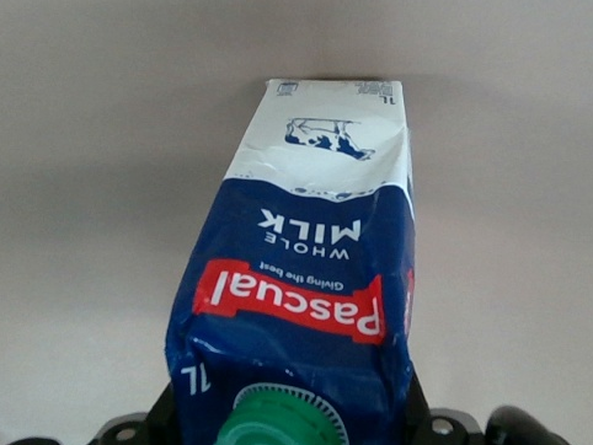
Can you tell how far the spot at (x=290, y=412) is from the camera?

11.3 centimetres

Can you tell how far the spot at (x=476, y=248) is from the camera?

34.6 centimetres

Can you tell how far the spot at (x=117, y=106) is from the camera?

31.9 centimetres

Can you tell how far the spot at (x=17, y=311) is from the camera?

44.0 centimetres

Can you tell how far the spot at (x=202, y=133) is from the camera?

32.2 centimetres

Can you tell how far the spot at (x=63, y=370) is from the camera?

48.0 centimetres

